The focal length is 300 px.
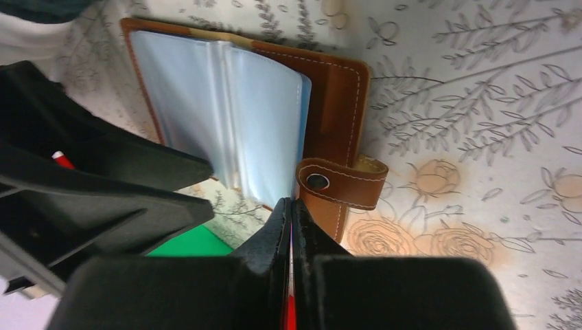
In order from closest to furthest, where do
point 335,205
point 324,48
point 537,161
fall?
point 537,161 → point 324,48 → point 335,205

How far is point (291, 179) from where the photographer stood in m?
0.161

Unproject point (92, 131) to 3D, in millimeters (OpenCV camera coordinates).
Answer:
(-118, -22, 173)

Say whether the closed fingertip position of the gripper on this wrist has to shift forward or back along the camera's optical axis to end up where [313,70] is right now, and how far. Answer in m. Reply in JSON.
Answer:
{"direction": "back", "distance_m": 0.021}

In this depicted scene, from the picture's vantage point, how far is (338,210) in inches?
6.00

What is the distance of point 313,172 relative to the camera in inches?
5.03

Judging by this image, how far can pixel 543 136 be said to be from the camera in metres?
0.101

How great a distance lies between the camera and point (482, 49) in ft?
0.321

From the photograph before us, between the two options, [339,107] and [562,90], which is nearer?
[562,90]

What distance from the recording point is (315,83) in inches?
5.14

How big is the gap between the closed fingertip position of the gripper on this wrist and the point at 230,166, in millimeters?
62

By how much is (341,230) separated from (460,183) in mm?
66

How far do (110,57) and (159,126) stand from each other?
63 millimetres

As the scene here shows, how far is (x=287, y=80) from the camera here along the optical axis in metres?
0.132

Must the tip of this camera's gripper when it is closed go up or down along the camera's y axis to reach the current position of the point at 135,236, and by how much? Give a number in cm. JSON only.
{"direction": "down", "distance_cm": 1.9}

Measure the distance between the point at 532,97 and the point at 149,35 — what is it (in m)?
0.187

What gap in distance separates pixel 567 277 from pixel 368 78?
11.5 cm

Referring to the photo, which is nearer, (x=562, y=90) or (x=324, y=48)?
(x=562, y=90)

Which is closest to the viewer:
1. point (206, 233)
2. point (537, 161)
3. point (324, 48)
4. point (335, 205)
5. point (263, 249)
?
point (263, 249)

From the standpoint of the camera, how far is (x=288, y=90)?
13.4 centimetres

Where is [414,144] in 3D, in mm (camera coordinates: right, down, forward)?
(52, -10, 127)

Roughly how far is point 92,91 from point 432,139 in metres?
0.276

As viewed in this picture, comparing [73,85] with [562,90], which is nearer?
[562,90]

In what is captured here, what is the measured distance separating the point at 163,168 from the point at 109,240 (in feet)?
0.180

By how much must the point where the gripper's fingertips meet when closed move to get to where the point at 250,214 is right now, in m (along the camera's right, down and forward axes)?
(-0.032, 0.016, 0.072)

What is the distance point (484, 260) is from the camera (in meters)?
0.137

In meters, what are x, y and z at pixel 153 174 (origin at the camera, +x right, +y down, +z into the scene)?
(-0.093, 0.004, 0.195)
